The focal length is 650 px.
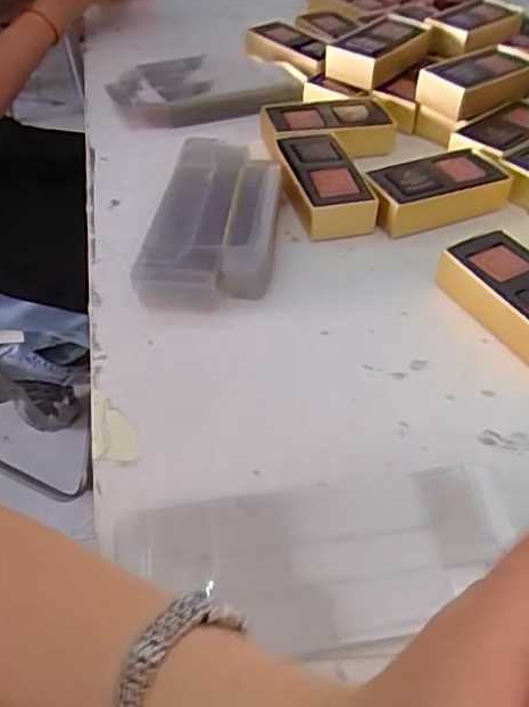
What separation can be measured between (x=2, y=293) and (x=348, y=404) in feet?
1.94

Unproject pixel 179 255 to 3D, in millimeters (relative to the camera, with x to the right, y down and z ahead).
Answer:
(-59, -67, 457)

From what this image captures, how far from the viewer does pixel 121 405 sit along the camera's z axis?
401 millimetres

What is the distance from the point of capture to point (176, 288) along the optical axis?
442 mm

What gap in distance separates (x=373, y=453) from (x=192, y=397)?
115 millimetres

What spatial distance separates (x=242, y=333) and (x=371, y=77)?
0.32 meters

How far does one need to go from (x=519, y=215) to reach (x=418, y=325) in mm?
176

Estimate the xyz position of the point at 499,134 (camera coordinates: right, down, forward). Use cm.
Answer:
(21.0, -19.4, 58.4)

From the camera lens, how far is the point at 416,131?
63.8 cm

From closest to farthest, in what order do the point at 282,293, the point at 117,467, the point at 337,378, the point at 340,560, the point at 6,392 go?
the point at 340,560, the point at 117,467, the point at 337,378, the point at 282,293, the point at 6,392

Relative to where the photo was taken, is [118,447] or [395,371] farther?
[395,371]

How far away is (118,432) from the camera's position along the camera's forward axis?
38.5cm

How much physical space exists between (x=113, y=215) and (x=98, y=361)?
0.16 meters

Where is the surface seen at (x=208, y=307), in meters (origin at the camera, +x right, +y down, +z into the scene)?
(-0.038, -0.031, 0.448)

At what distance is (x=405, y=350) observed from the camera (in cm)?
43.7

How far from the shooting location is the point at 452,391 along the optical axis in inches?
15.94

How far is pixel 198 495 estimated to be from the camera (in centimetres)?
35.5

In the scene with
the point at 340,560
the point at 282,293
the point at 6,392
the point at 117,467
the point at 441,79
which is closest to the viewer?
the point at 340,560

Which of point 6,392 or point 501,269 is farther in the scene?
point 6,392

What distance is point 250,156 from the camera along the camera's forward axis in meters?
0.57

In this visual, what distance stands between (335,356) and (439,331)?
7.7 centimetres

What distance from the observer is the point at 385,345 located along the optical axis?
440mm

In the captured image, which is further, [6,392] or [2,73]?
[6,392]
